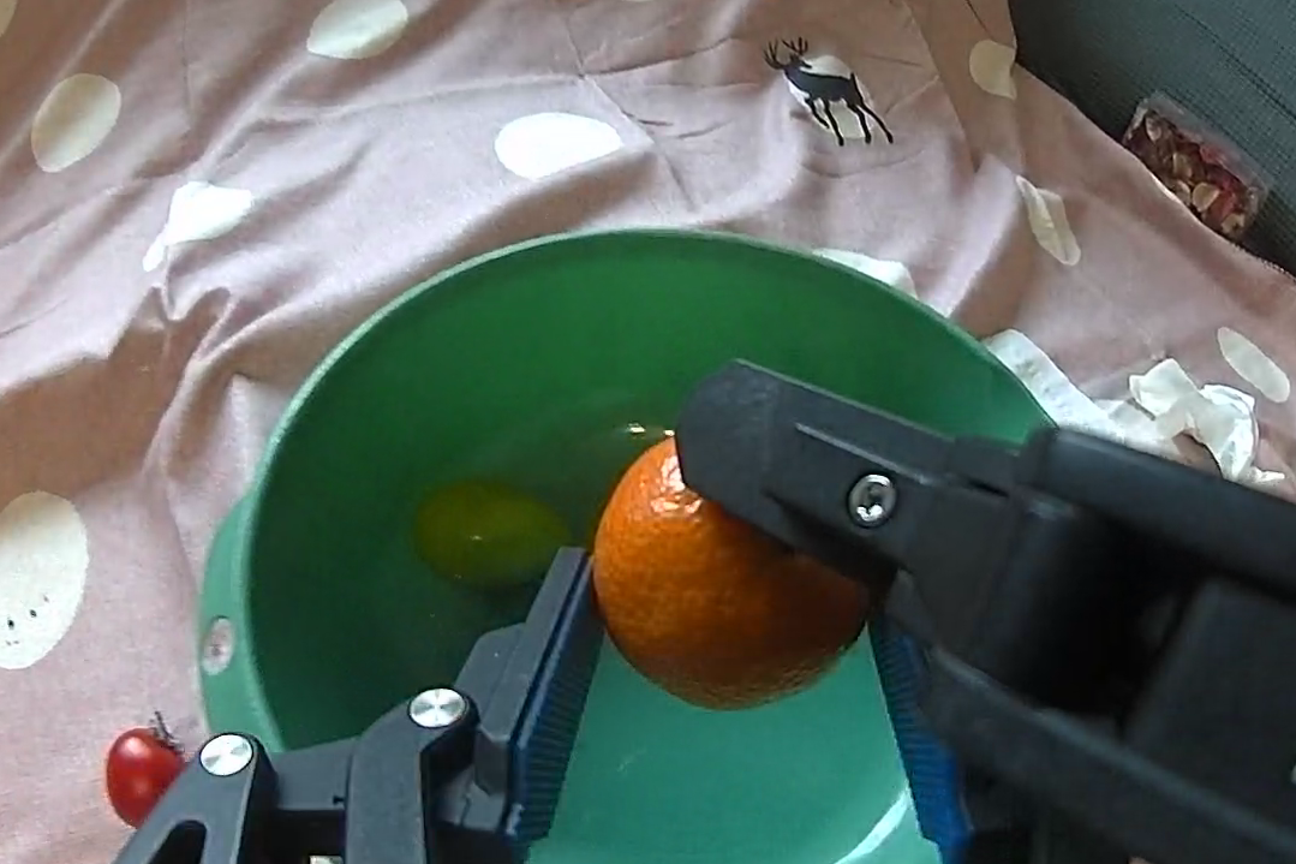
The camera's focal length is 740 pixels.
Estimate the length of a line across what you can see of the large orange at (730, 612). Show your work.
Physical size ≈ 3.9 cm
Edge pixels: (601, 513), (817, 679)
Size in the image = √((817 − 601)² + (679 − 513)²) = 272 px
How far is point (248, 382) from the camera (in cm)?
20.1
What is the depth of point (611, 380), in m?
0.231
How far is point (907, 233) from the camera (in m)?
0.390
